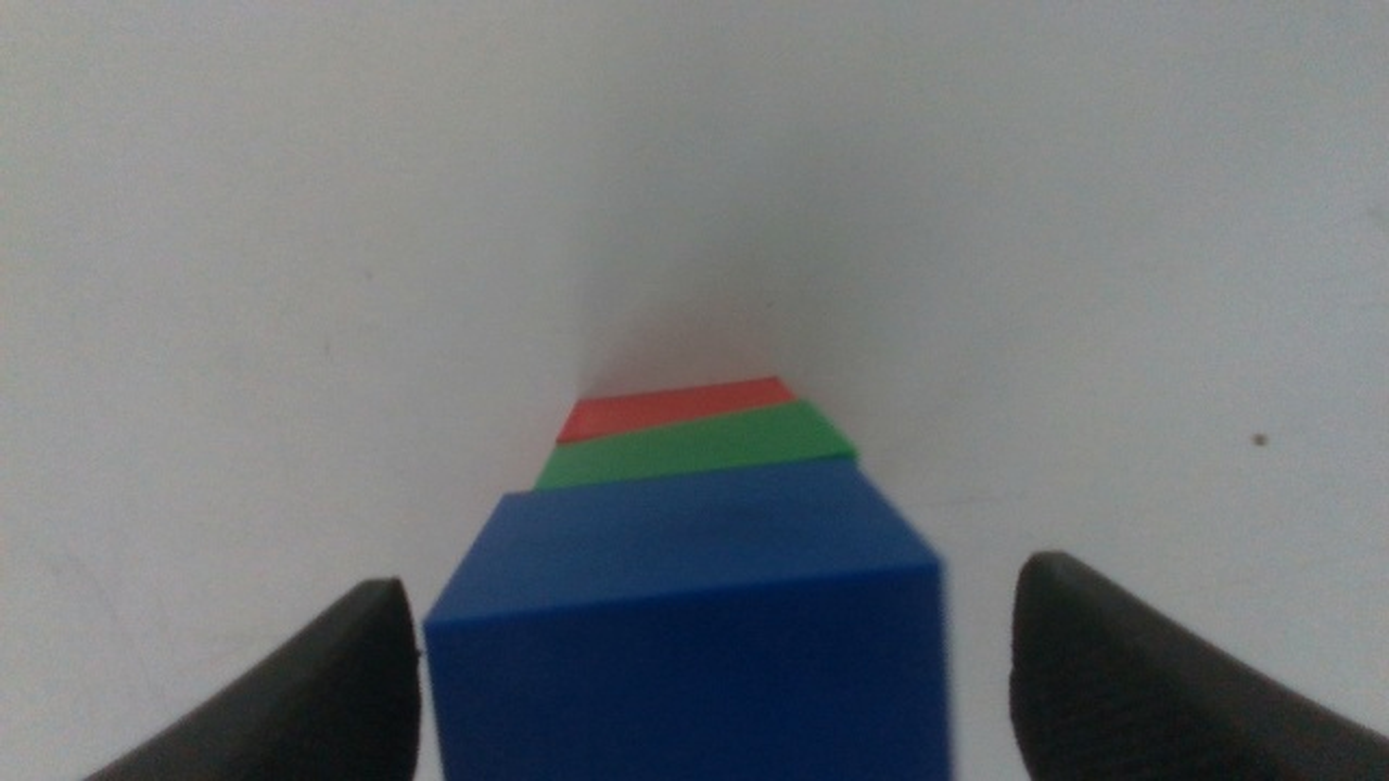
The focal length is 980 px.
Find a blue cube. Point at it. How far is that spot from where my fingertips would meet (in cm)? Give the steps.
Where the fingertips would meet: at (726, 645), depth ≈ 11.9 cm
Blue cube: at (686, 621), depth ≈ 11.8 cm
Ahead = object depth − fingertip depth = 11.8 − 11.9 = -0.1 cm
Right of the fingertips ≈ -0.5 cm
Down from the fingertips ≈ -0.3 cm
Straight-line distance = √(ahead² + right² + down²) = √((-0.1)² + (-0.5)² + (-0.3)²) = 0.6 cm
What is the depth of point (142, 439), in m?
0.22
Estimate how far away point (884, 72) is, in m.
0.21
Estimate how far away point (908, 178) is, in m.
0.22
